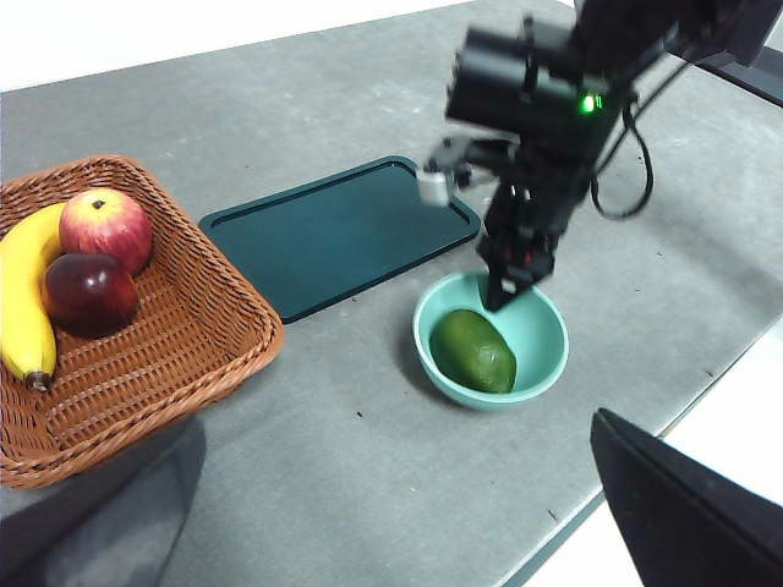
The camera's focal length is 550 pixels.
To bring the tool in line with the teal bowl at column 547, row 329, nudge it right.
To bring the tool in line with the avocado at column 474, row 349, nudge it right.
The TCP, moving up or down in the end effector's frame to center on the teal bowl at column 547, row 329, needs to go 11.7 cm down.
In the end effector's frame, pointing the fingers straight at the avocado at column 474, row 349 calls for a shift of 5.7 cm right and 12.4 cm down.
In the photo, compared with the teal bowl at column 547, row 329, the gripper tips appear lower.
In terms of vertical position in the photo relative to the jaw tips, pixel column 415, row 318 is further up.
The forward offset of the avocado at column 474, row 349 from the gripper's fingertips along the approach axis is 29.1 cm.
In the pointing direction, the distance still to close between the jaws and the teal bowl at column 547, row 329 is 31.4 cm.
